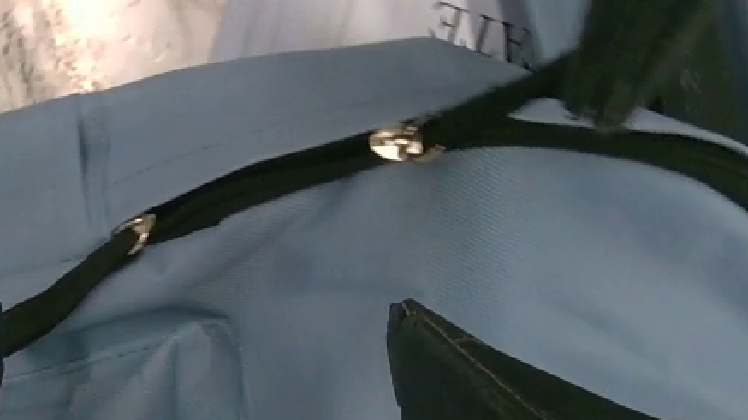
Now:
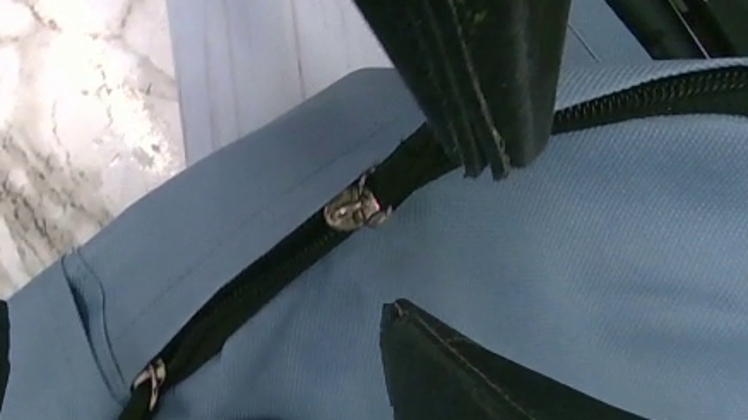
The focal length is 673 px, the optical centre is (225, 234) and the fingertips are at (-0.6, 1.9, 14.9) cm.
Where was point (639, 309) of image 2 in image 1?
[572, 330]
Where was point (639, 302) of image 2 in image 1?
[574, 324]
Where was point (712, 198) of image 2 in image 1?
[664, 252]
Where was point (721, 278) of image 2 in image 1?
[640, 323]
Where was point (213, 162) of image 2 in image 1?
[270, 59]
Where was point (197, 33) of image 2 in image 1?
out of view
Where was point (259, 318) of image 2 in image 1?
[263, 209]
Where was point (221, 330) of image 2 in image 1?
[223, 207]
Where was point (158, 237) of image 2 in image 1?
[185, 106]
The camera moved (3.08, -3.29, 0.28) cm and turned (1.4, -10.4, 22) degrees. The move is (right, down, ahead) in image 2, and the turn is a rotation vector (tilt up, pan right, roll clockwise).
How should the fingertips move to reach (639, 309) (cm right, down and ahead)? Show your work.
Match in image 1: (572, 330)
Lens distortion: small
Without the rotation = (572, 330) rotated by (-1.4, 10.4, -22) degrees = (759, 180)
Parallax in y = 180 - 309 = -129 px
Pixels from centre = 180 - 234 = -54 px
Depth = (focal length * move down - pixels from centre * move ahead) / parallax = (673 * (-3.29) - (-54) * 0.28) / (-129) = (-2214.17 - (-15.12)) / (-129) = -2199.05 / (-129) = 17.0 cm
Right of the camera = (x - centre x) * depth / focal length = (639 - 225) * 17.0 / 673 = 10.5 cm
Down from the camera = (y - centre y) * depth / focal length = (309 - 234) * 17.0 / 673 = 1.9 cm
From the fingertips = (right, down, depth) - fingertips = (10.5, 1.9, 17.0) - (-0.6, 1.9, 14.9) = (11.1, 0.0, 2.1) cm
If I closed now, would that point be between the fingertips? no
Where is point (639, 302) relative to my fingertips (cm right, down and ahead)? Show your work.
Match in image 1: (574, 324)
Lens distortion: small
Without the rotation = (574, 324) rotated by (-1.4, 10.4, -22) degrees = (758, 173)
Parallax in y = 173 - 302 = -129 px
Pixels from centre = 173 - 234 = -61 px
Depth = (focal length * move down - pixels from centre * move ahead) / parallax = (673 * (-3.29) - (-61) * 0.28) / (-129) = (-2214.17 - (-17.08)) / (-129) = -2197.09 / (-129) = 17.0 cm
Right of the camera = (x - centre x) * depth / focal length = (639 - 225) * 17.0 / 673 = 10.5 cm
Down from the camera = (y - centre y) * depth / focal length = (302 - 234) * 17.0 / 673 = 1.7 cm
From the fingertips = (right, down, depth) - fingertips = (10.5, 1.7, 17.0) - (-0.6, 1.9, 14.9) = (11.1, -0.2, 2.1) cm
If I closed now, would that point be between the fingertips? no
